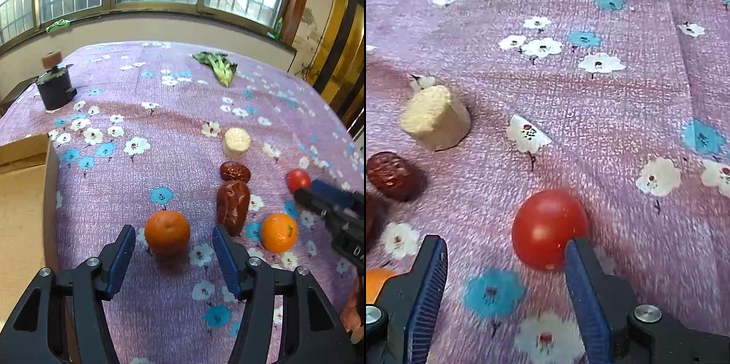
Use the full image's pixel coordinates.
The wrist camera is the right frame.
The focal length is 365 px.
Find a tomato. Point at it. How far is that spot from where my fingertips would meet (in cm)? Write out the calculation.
Where the fingertips would meet: at (504, 252), depth ≈ 12.9 cm
Tomato: at (549, 227), depth ≈ 13.0 cm
Ahead = object depth - fingertip depth = 13.0 - 12.9 = 0.1 cm
Right of the fingertips ≈ 1.6 cm
Down from the fingertips ≈ -0.9 cm
Straight-line distance = sqrt(ahead^2 + right^2 + down^2) = sqrt(0.1^2 + 1.6^2 + (-0.9)^2) = 1.8 cm
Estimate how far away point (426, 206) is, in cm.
17.5
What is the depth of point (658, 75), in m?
0.20
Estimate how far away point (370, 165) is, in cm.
17.9
